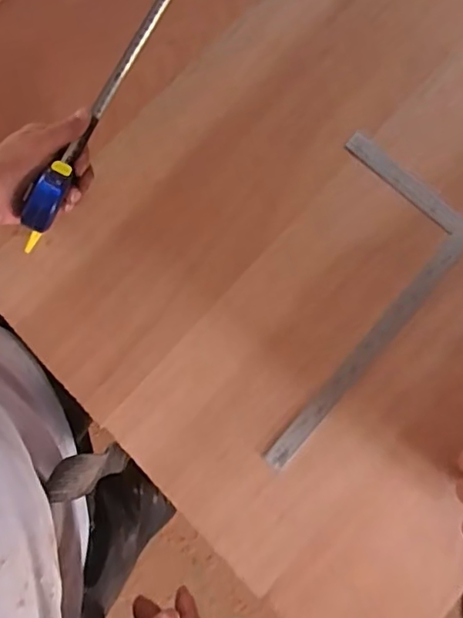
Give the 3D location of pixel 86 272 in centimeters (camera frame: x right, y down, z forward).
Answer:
(-15.2, -4.4, 55.6)

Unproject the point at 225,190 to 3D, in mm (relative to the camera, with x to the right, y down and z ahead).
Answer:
(-8, -132, 564)

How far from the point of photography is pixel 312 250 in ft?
1.839

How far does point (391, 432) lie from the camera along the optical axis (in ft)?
1.849

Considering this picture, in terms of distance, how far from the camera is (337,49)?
56.4 centimetres

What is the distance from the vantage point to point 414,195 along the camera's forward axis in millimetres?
567

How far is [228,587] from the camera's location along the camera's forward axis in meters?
1.379

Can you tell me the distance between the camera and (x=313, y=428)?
0.562 meters

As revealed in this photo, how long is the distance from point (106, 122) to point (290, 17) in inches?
9.53

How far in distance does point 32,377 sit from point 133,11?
41.9cm

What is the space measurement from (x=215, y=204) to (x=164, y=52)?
0.180 m

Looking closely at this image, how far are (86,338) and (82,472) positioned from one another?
0.158 metres

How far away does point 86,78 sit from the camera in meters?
0.579

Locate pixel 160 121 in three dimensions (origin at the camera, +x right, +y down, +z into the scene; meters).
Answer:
(-0.080, -0.212, 0.562)

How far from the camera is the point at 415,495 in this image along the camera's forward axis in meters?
0.566

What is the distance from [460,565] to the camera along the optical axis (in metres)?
0.571

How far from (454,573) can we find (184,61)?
56.7 centimetres

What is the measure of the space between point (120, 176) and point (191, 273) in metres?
0.130
